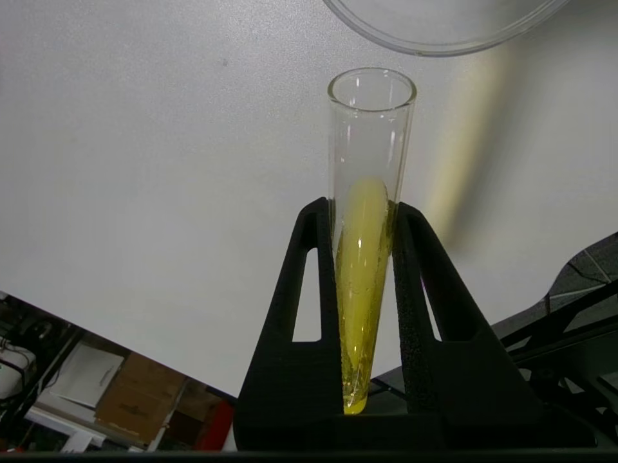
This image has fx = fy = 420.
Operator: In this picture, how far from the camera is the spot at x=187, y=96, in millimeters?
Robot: 220 mm
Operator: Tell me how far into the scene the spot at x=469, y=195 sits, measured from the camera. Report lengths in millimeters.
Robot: 216 mm
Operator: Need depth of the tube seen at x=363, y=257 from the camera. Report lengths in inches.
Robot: 4.8 in
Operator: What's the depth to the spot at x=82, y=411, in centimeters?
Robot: 226.7 cm
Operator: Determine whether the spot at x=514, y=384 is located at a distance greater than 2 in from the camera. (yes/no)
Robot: yes
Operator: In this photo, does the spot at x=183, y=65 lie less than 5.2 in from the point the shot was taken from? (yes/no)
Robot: no
